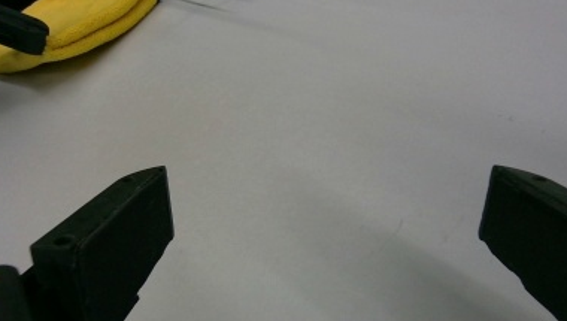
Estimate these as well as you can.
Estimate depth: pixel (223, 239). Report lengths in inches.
6.4 inches

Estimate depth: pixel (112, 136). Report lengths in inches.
9.5 inches

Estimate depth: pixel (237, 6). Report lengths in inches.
12.3 inches

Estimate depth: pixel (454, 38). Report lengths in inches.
8.1 inches

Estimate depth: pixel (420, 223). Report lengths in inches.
5.5 inches

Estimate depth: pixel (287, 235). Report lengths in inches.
6.1 inches

